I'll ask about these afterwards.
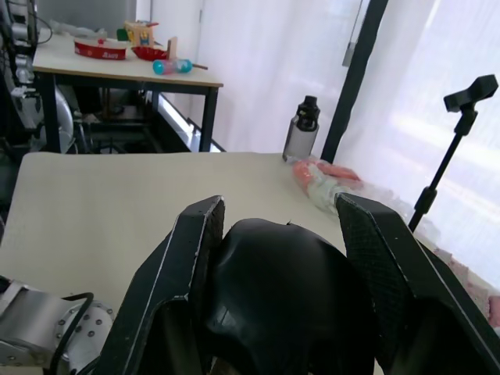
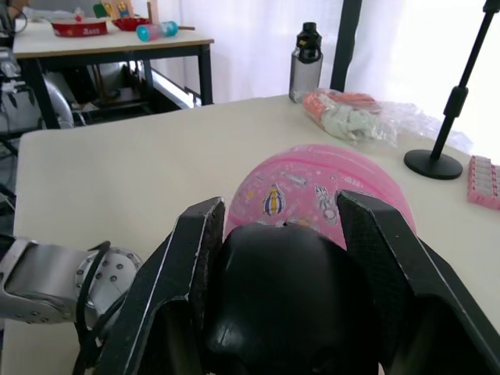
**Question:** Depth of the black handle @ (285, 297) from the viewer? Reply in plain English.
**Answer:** 6.4 centimeters.

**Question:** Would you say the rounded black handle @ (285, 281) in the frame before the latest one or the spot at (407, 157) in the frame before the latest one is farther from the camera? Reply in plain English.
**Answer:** The spot at (407, 157) in the frame before the latest one, it's more distant.

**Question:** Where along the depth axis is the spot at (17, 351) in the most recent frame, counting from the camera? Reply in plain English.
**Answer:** Roughly 28.4 centimeters.

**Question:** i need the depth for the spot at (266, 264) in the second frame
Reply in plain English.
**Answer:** Depth: 7.0 centimeters.

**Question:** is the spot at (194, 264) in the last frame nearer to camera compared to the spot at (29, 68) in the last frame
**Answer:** yes

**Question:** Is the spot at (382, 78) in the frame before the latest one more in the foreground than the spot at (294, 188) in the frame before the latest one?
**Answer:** no

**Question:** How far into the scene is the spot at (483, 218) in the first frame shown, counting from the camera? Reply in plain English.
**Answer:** Approximately 70.2 centimeters.

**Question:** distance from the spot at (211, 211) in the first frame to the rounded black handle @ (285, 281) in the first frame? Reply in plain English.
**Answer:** Straight line: 2.8 centimeters.

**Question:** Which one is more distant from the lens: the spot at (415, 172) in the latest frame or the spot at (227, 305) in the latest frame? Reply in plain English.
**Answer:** The spot at (415, 172) in the latest frame is deeper.

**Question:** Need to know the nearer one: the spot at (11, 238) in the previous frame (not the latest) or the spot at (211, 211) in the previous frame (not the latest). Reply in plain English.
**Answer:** The nearer one is the spot at (211, 211) in the previous frame (not the latest).

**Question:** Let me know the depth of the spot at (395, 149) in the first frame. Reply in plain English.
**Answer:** The depth is 89.3 centimeters.

